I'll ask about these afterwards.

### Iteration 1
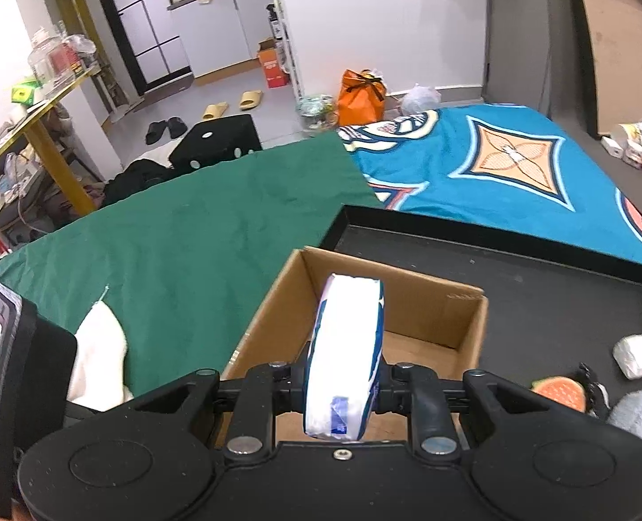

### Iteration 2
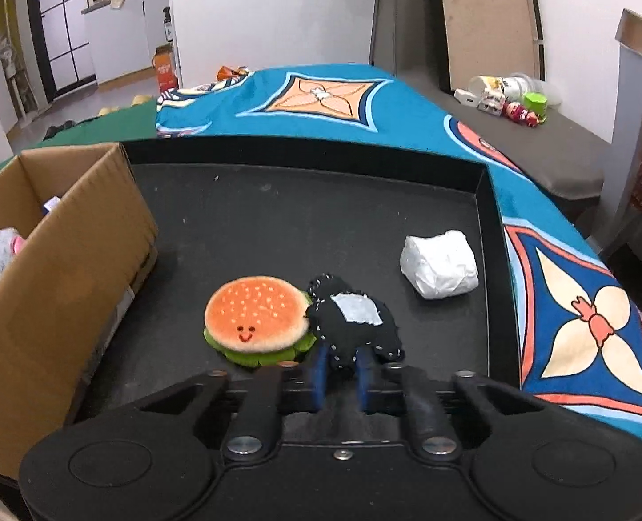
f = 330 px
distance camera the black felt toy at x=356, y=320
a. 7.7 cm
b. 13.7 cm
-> b. 13.7 cm
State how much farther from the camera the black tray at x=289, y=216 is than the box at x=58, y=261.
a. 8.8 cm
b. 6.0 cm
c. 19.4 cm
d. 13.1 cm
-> d. 13.1 cm
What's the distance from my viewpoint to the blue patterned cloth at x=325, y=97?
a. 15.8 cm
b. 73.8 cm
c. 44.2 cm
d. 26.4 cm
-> c. 44.2 cm
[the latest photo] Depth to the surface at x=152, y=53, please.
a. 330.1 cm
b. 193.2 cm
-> b. 193.2 cm
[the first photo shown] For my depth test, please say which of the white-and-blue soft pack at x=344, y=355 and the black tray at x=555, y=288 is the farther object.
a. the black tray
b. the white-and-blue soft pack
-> a. the black tray
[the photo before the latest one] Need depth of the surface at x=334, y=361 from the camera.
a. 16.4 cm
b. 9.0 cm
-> b. 9.0 cm
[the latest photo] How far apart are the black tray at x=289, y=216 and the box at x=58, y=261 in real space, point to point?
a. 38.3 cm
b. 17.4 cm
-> b. 17.4 cm
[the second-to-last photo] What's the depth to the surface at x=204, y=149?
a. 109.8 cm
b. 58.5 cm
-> a. 109.8 cm
